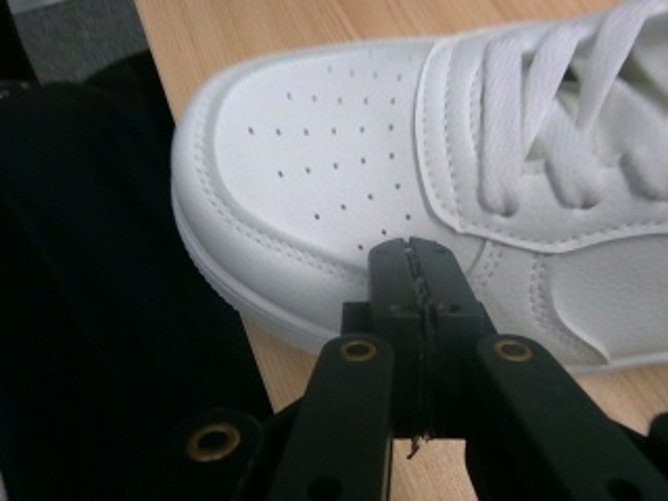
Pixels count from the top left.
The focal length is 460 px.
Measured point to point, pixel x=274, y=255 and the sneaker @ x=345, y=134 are 0.036 m apart.
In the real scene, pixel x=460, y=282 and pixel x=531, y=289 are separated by 0.033 m, point to point.
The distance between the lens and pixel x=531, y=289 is 0.104 m.
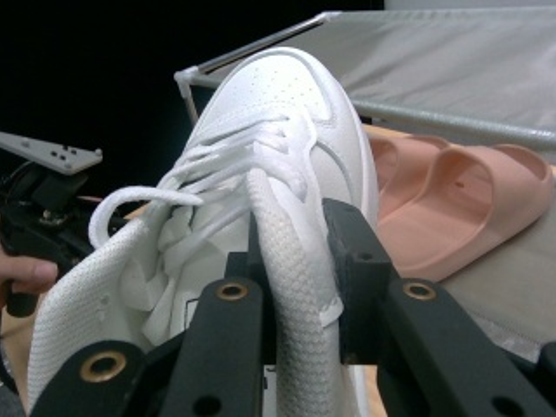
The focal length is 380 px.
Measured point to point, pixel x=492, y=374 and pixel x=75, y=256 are 0.315 m apart.
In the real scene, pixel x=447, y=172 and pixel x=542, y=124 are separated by 0.228 m, point to point.
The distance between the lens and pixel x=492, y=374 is 0.052 m.
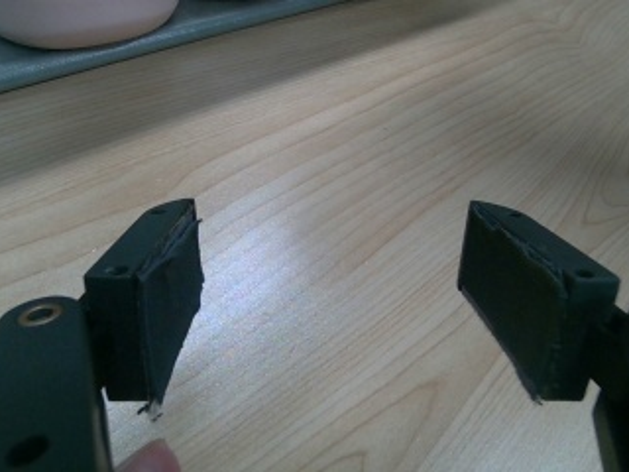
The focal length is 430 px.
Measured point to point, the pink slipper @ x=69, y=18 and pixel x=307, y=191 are 0.119 m apart.
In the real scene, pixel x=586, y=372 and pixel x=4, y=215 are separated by 0.179 m, point to point.
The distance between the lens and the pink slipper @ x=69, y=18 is 0.168 m.
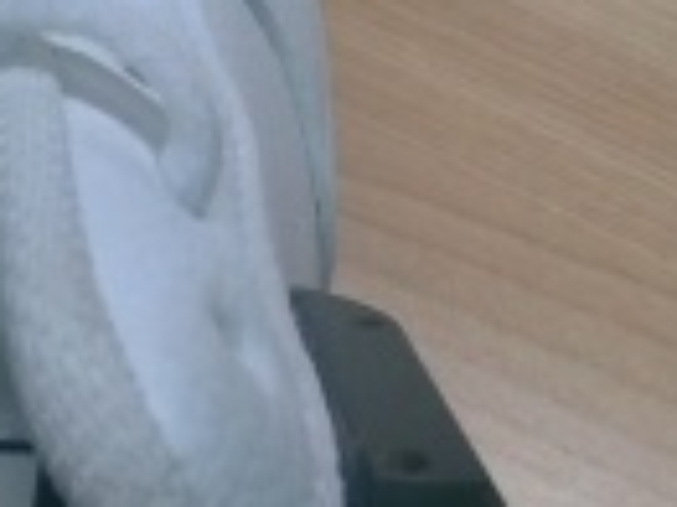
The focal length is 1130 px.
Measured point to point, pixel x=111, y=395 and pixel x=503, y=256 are 0.128 m apart.
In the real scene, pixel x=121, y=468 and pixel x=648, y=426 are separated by 0.130 m, point to point.
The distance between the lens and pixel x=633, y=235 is 0.199 m.
